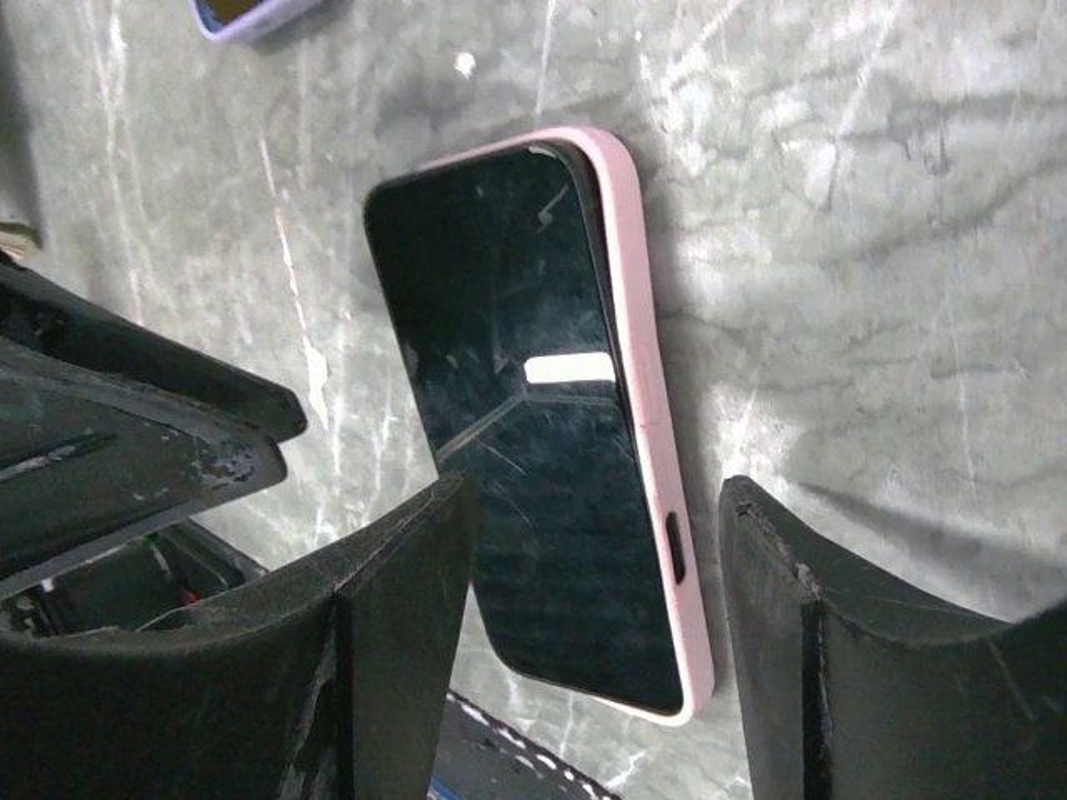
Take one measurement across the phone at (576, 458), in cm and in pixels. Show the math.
Actual size ≈ 14.8 cm
Endpoints: (485, 148), (654, 720)
Apparent size = √((654 − 485)² + (720 − 148)²) = 596 px
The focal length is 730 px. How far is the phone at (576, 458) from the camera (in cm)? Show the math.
Depth = focal length × actual size / apparent size = 730 × 14.8 / 596 = 18.1 cm
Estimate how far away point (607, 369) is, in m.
0.16
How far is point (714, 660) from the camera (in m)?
0.19
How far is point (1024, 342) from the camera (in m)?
0.12
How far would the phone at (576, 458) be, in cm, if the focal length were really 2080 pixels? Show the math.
Depth = focal length × actual size / apparent size = 2080 × 14.8 / 596 = 51.7 cm
